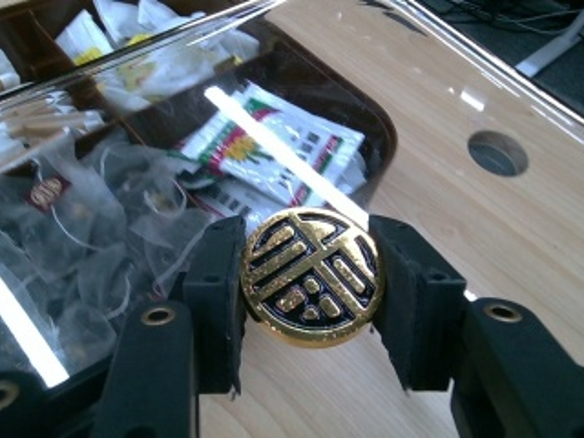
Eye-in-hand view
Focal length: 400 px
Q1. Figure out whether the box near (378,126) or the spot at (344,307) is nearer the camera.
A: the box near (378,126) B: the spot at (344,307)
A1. B

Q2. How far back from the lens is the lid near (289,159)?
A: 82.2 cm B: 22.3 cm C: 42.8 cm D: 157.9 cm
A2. B

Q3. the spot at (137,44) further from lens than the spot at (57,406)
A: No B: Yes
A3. B

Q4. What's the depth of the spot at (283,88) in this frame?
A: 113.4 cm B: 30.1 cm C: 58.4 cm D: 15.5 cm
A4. B

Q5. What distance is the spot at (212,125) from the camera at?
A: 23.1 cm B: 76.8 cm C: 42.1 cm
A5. A

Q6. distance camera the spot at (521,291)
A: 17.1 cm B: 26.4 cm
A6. B

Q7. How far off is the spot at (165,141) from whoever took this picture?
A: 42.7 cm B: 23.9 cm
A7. B

